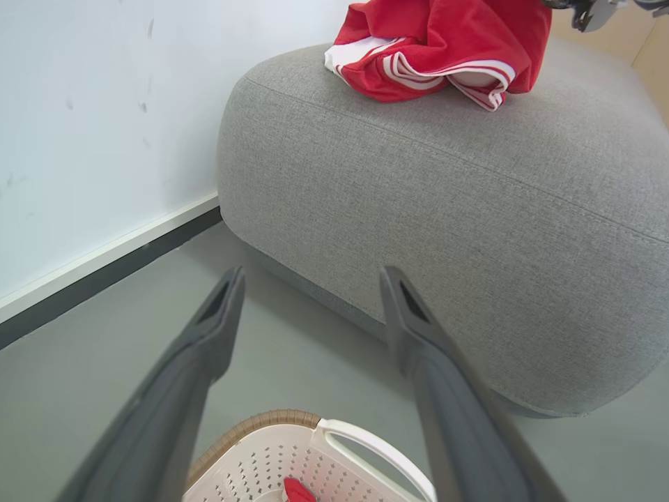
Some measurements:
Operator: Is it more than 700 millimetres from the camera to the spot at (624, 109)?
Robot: no
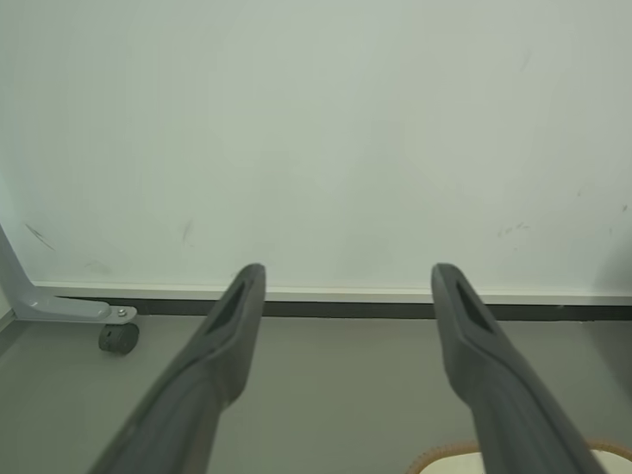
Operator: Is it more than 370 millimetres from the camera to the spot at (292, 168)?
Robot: yes
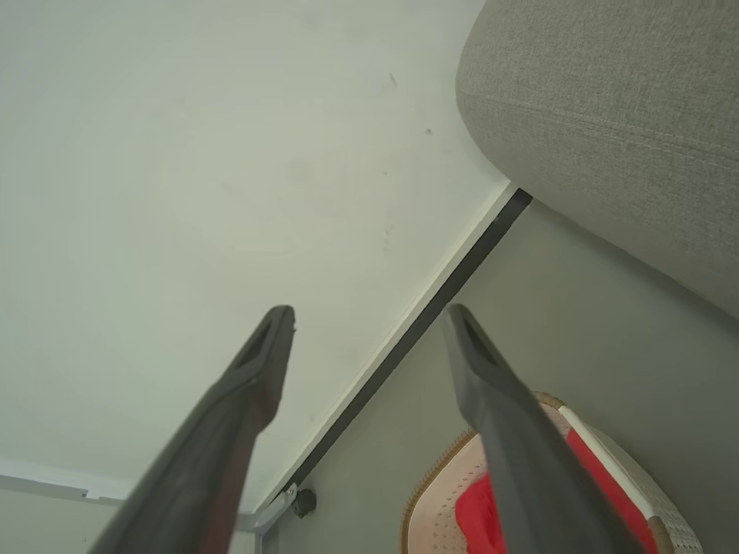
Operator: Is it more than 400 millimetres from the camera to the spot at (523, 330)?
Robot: yes
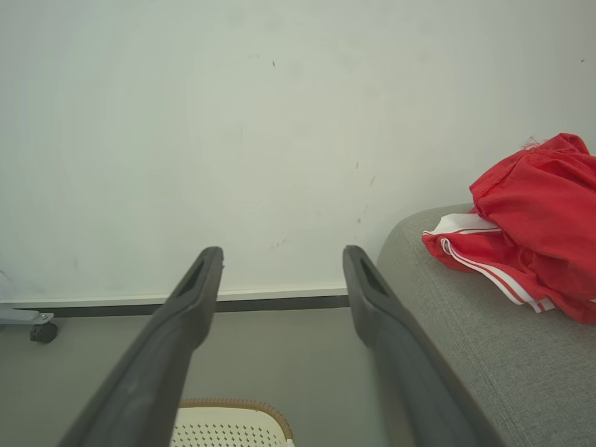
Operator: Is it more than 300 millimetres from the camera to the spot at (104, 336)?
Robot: yes
